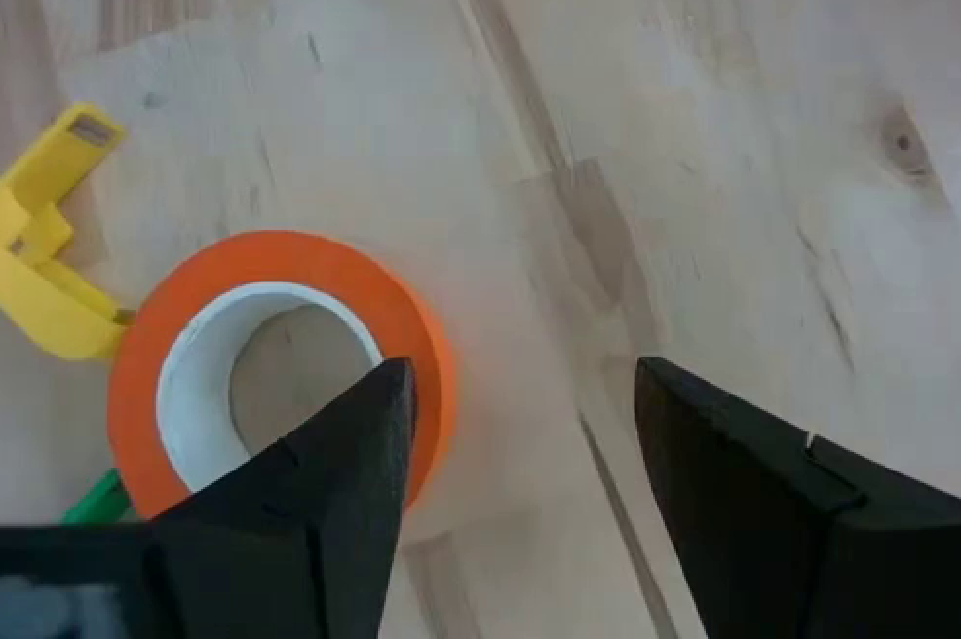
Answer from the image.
[request] To aim straight at the orange tape, how far up or down in the gripper's frame should the gripper travel?
[reply] Up 2.0 centimeters.
[request] Looking at the gripper, is the orange tape off to its left or its right?
[reply] Left.
[request] How much farther forward along the gripper's pointing direction is the orange tape than the fingertips?
[reply] 1.5 centimeters.
